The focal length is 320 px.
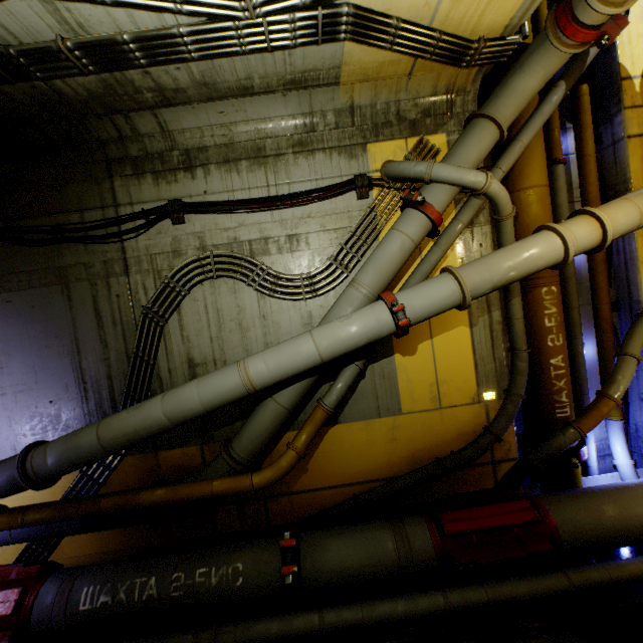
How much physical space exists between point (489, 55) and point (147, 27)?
435cm

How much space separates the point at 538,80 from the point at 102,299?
7.08 meters

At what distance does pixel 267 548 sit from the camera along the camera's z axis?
4.41 meters

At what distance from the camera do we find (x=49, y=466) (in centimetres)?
408

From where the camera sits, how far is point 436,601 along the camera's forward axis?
3.82m

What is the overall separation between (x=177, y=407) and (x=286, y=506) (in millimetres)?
2733

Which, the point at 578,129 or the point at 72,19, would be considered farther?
the point at 578,129

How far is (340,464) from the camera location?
5414mm

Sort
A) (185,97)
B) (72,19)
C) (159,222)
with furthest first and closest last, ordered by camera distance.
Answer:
(159,222), (185,97), (72,19)

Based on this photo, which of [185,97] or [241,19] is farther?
[185,97]

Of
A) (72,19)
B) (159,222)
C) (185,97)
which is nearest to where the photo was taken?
(72,19)

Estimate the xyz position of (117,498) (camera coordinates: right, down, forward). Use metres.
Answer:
(-2.74, 2.37, 4.30)

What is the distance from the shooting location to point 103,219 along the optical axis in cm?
513

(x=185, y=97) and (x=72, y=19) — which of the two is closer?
(x=72, y=19)

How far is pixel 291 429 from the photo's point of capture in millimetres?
5371

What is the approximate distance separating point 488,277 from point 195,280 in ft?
14.1

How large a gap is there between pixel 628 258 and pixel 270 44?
6525 millimetres

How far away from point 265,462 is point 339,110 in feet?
19.2

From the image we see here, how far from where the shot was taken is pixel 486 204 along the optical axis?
5305 millimetres

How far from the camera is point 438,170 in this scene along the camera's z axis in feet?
14.4

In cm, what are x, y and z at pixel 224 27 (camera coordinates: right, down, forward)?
(-104, -315, 345)

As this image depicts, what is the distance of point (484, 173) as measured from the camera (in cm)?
445

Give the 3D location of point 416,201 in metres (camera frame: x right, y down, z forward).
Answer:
(1.30, -1.65, 4.42)
